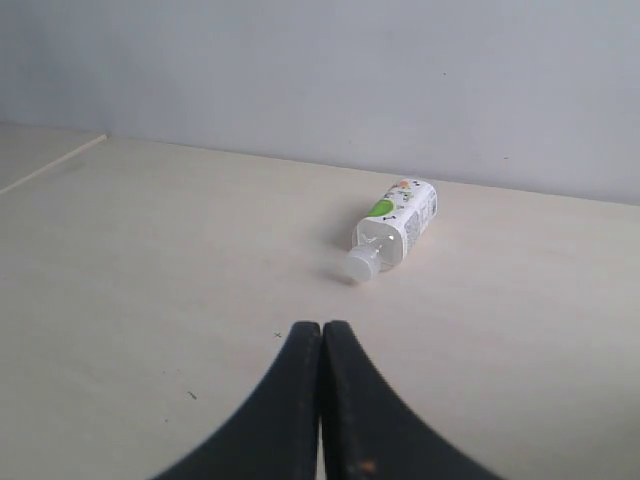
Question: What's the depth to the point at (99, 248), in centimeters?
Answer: It's roughly 72.2cm from the lens.

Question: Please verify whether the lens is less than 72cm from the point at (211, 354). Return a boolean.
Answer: true

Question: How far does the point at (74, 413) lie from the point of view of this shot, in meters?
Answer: Close to 0.484m.

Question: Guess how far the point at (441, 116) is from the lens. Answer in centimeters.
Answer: Approximately 73.0cm.

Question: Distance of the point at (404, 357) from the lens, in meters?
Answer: The point at (404, 357) sits about 0.496m away.

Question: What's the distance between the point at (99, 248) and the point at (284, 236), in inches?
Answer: ~10.7in

